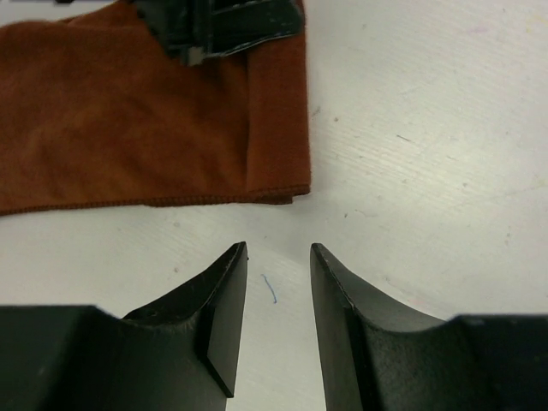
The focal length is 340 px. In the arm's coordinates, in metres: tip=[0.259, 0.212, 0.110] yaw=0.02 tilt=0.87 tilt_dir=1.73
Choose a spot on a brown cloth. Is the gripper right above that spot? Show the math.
Brown cloth: at (109, 123)
Going straight down, the gripper lands at: (301, 233)
Gap right in the picture: about -0.139 m
Gap up in the picture: about 0.081 m
Picture right, in the arm's axes = (cos(yaw), sin(yaw)) = (cos(0.02), sin(0.02)) = (1.000, 0.020)
Picture up, in the arm's axes = (-sin(yaw), cos(yaw)) = (-0.020, 1.000)
Move = gap right * picture right + gap up * picture up = -0.139 * (1.000, 0.020) + 0.081 * (-0.020, 1.000) = (-0.141, 0.078) m
New position = tip + move = (0.259, 0.212) + (-0.141, 0.078) = (0.118, 0.290) m
Distance to move = sqrt((-0.141)^2 + 0.078^2) = 0.161 m
Lined up (within 0.02 m)? 0.161 >= 0.02, so no
